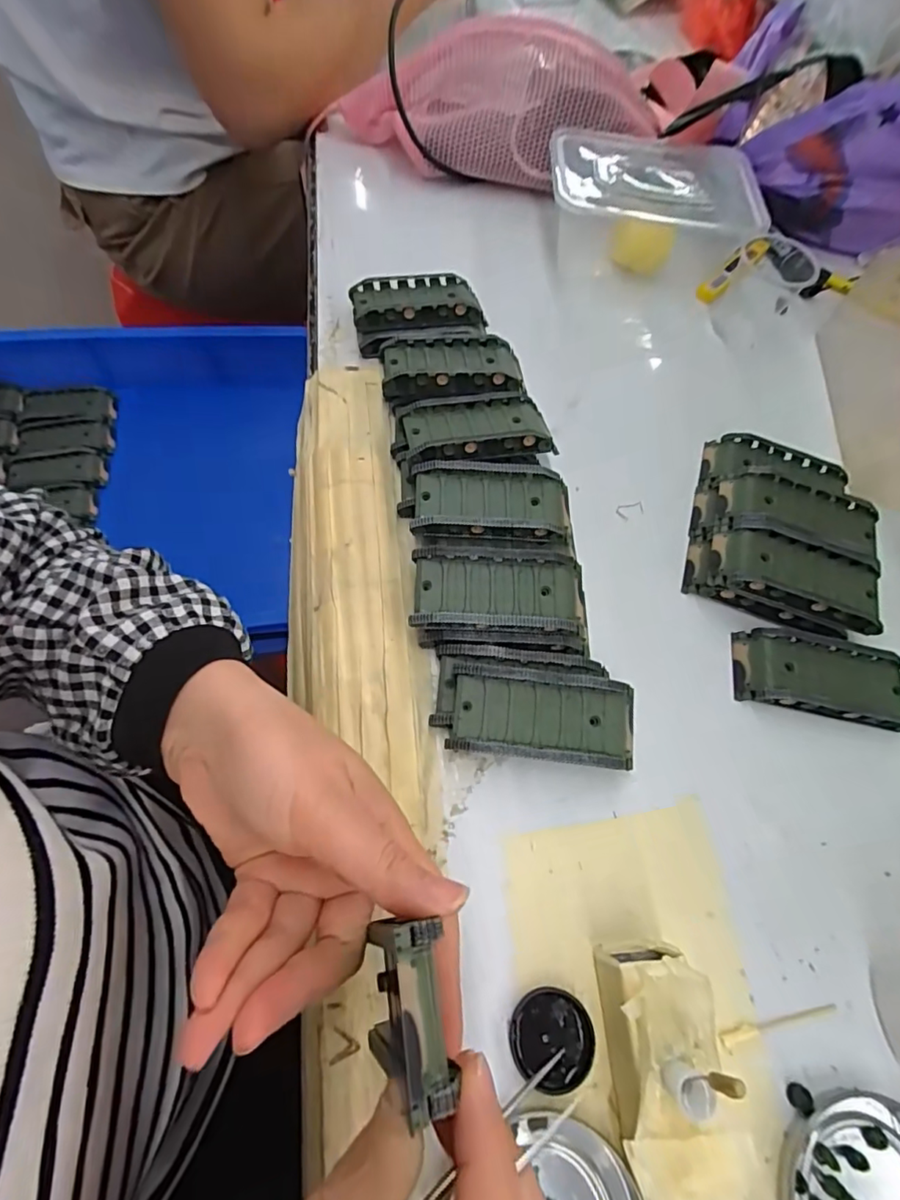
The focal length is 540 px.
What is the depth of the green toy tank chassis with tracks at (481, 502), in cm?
32.6
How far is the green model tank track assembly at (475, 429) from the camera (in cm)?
34.5
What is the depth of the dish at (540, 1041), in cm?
23.2
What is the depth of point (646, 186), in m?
0.421
